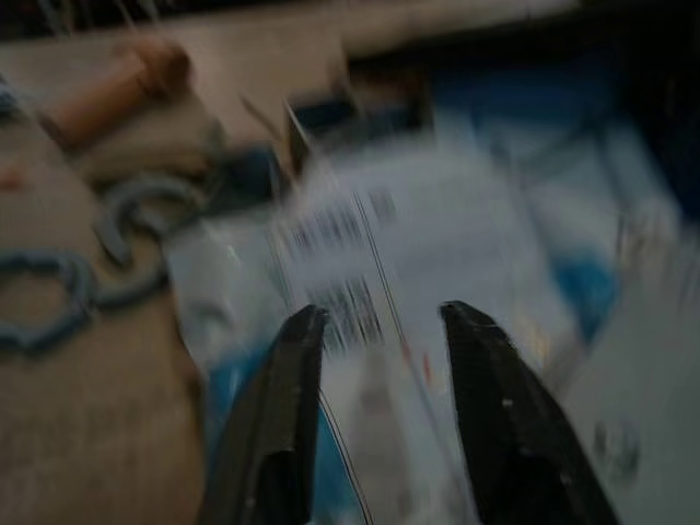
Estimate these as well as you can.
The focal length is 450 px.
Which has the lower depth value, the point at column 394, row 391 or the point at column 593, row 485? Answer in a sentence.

Of the point at column 394, row 391 and the point at column 593, row 485, the one in front from the camera's view is the point at column 593, row 485.

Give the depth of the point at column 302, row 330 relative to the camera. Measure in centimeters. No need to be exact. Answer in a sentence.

The depth of the point at column 302, row 330 is 9 cm.

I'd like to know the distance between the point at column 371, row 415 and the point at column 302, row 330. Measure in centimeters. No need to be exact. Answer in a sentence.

The straight-line distance between the point at column 371, row 415 and the point at column 302, row 330 is 5 cm.

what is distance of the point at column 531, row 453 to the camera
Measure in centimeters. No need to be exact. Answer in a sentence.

Along the camera's viewing axis, the point at column 531, row 453 is 7 cm out.

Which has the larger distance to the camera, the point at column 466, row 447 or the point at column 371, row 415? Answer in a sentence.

Depth comparison of the point at column 466, row 447 and the point at column 371, row 415: the farther is the point at column 371, row 415.

